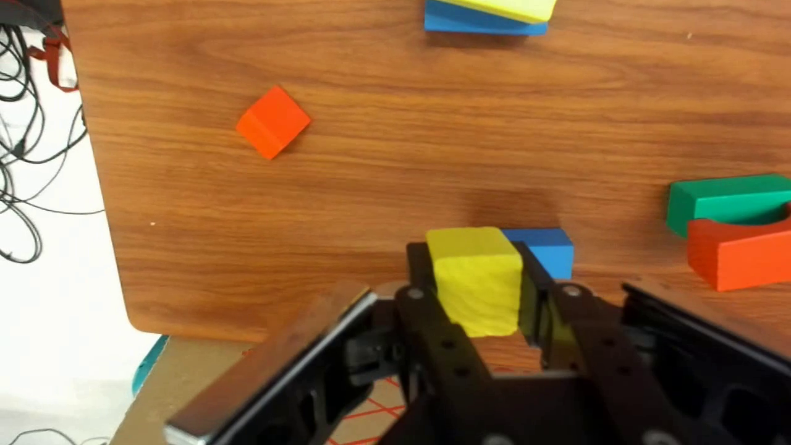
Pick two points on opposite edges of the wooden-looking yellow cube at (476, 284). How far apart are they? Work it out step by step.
Actual size ≈ 4.1 cm
Edges: (473, 227), (479, 338)
Size in pixels = √((479 − 473)² + (338 − 227)²) = 111 px
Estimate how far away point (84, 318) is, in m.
1.260
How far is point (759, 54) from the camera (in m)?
0.257
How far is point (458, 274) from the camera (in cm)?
14.9
